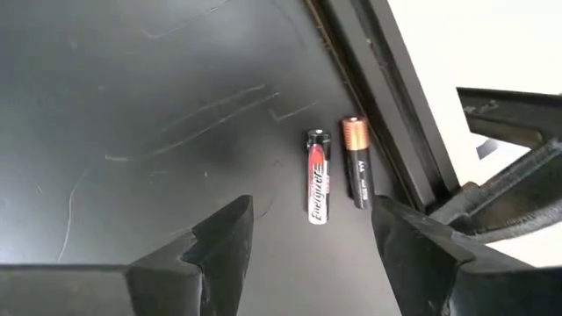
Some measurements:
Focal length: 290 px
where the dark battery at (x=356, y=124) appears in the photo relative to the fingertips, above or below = Above.
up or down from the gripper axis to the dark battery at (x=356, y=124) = Up.
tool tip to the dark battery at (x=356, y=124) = 4 centimeters.
